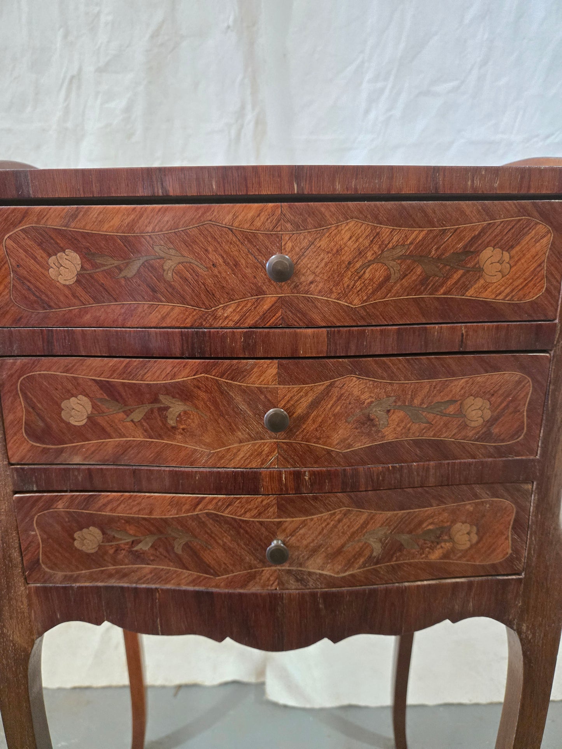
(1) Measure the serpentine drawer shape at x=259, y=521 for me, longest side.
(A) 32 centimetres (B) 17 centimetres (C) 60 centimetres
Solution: A
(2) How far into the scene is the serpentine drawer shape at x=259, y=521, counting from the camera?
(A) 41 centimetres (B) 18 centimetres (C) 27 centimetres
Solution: A
